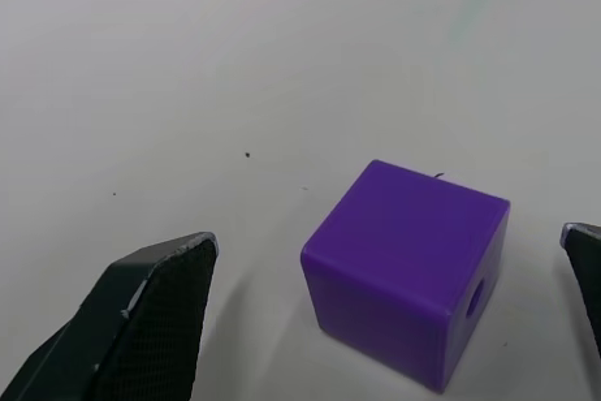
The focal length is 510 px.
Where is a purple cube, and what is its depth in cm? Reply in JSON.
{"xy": [400, 263], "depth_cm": 8.6}
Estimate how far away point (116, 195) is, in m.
0.147
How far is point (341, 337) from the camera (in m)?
0.105
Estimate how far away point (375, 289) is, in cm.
8.5
